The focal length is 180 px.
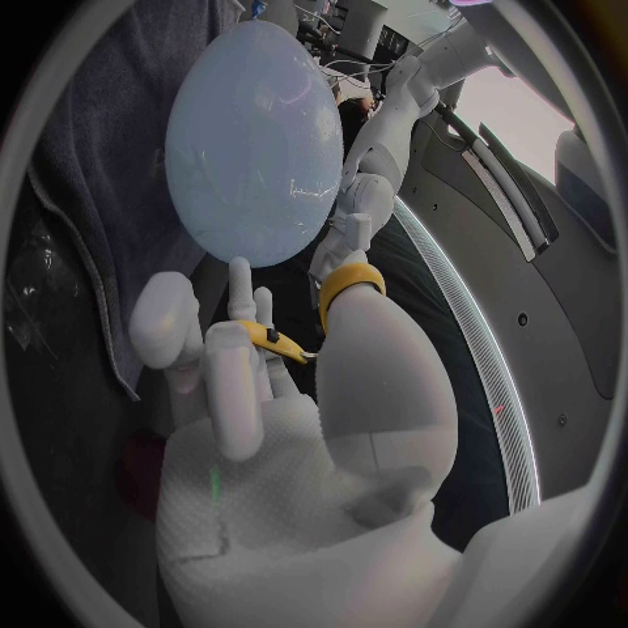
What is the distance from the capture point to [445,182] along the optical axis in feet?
4.426

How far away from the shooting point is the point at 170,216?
0.501 ft

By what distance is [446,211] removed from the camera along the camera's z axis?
137.6 centimetres

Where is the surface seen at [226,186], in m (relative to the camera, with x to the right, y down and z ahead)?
(-0.053, -0.066, 0.096)

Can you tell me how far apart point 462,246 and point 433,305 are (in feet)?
1.889

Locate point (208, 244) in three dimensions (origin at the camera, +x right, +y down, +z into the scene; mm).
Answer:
(-84, -47, 130)

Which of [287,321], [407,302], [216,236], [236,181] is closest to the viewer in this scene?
[236,181]

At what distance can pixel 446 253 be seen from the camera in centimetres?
140.0

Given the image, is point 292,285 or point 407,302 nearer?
point 292,285

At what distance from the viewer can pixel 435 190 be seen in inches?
59.46

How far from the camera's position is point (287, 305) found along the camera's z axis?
0.833 metres

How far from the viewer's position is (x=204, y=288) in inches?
11.24

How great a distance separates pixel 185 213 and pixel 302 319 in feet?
2.342

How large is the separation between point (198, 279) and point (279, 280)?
0.652 meters

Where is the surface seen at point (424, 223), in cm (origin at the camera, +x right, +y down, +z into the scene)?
(135.1, -85.0, 170.7)

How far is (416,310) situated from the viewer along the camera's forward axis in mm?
1147

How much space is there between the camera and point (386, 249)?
148.3 cm

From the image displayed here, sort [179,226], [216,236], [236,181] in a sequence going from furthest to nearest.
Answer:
[179,226] → [216,236] → [236,181]

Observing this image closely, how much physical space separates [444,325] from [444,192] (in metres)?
1.184

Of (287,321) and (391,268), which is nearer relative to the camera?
(287,321)

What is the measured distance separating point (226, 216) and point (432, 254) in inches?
79.65

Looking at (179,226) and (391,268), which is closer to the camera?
(179,226)

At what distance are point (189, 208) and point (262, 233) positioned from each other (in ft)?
0.198
